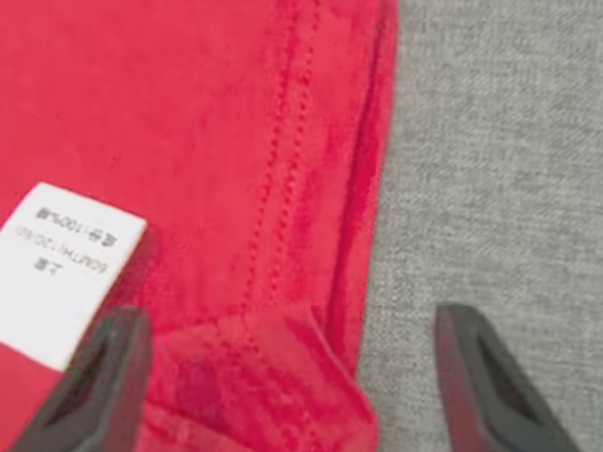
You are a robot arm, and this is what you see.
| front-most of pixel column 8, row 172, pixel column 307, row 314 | pixel column 307, row 314 |
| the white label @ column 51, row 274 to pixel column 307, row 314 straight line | 0.049 m |
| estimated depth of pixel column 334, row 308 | 0.138 m |
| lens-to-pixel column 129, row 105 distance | 0.150 m |
